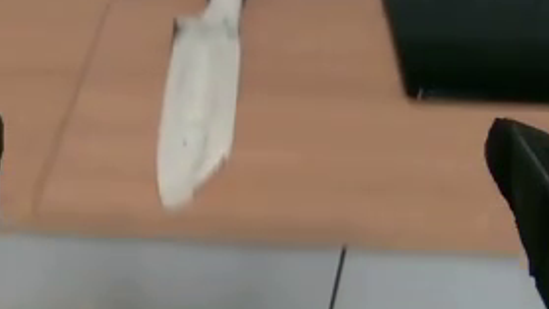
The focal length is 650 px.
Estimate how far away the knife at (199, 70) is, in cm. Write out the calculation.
True size ≈ 4.1 cm
Endpoints: (170, 67), (239, 75)
Apparent size = √((239 − 170)² + (75 − 67)²) = 69 px
Depth = focal length × true size ÷ apparent size = 650 × 4.1 ÷ 69 = 38.6 cm
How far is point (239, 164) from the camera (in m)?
0.341
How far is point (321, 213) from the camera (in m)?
0.322
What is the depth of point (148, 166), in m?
0.340
